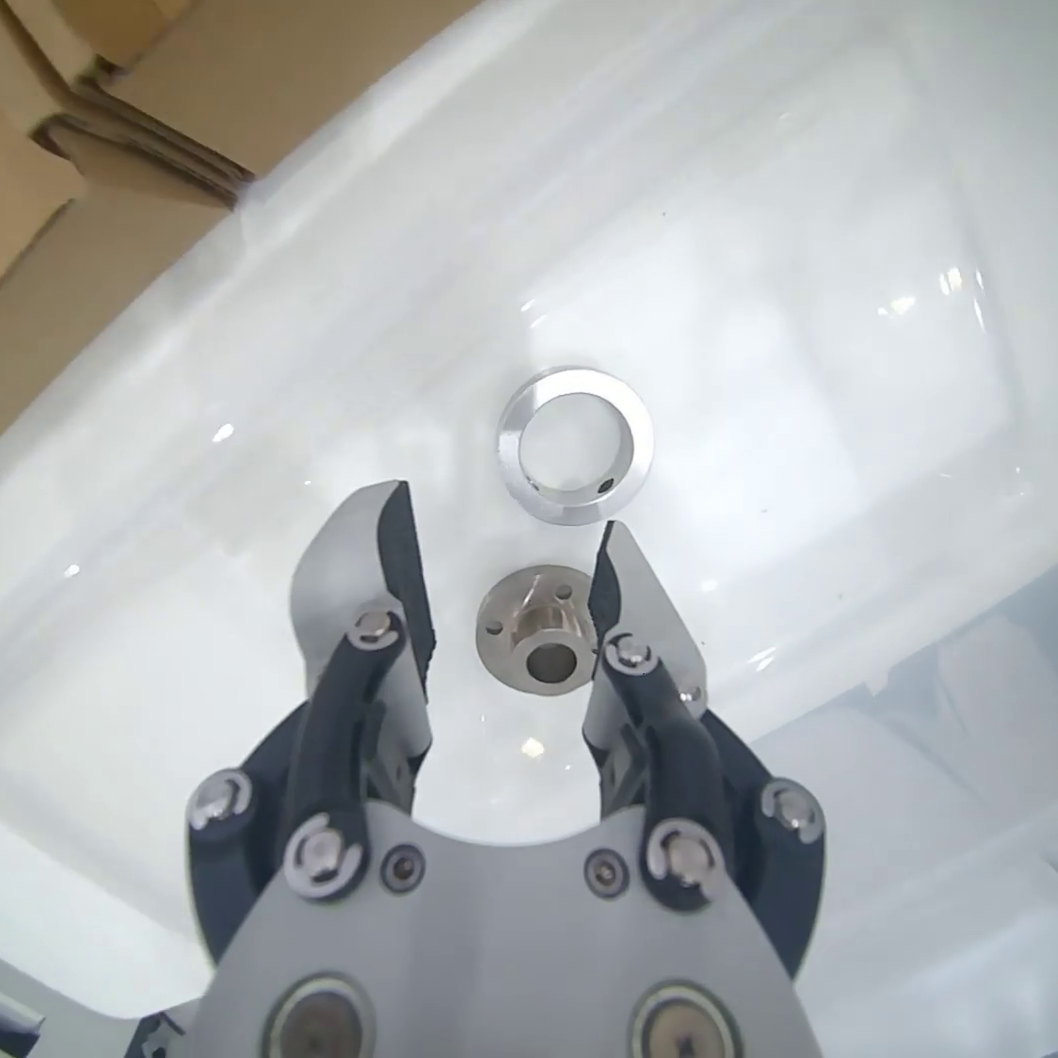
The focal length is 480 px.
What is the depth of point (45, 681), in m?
0.201
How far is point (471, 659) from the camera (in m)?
0.198
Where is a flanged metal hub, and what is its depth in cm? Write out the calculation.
Location: (537, 644)
Opposite edges: (529, 567), (540, 695)
Size in the image = sqrt((540 - 529)^2 + (695 - 567)^2) = 128 px
Real size: about 4.7 cm
Depth = focal length * real size / size in the image = 480 * 4.7 / 128 = 17.6 cm
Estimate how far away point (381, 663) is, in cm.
8.1
